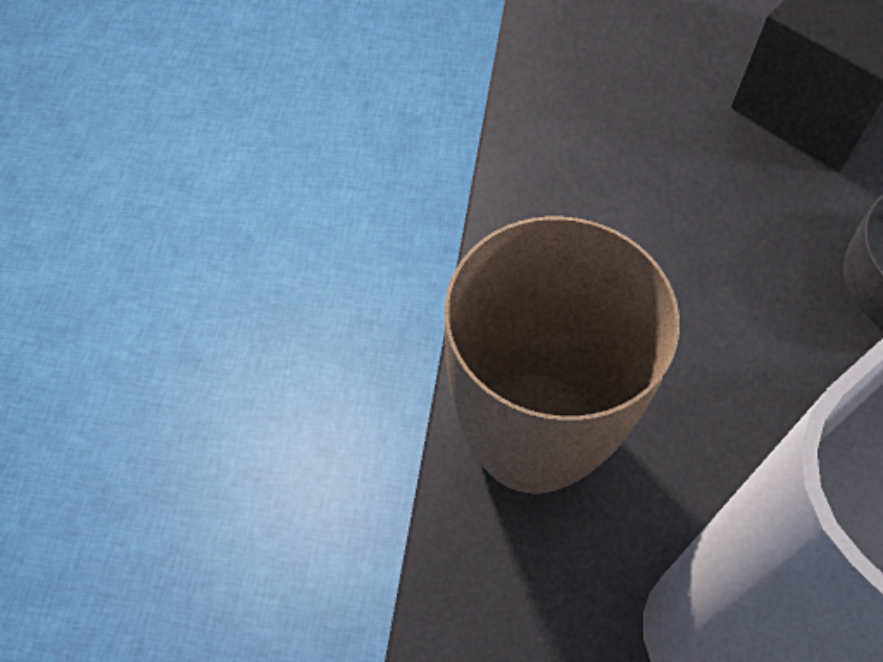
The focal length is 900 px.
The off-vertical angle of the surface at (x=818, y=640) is 0 degrees.
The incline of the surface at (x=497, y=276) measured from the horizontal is 88 degrees.
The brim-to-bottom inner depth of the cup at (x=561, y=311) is 12.0 cm.
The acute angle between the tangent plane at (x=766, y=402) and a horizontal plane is 0 degrees.
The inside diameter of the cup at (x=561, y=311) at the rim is 8.7 cm.
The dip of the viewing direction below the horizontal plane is 61 degrees.
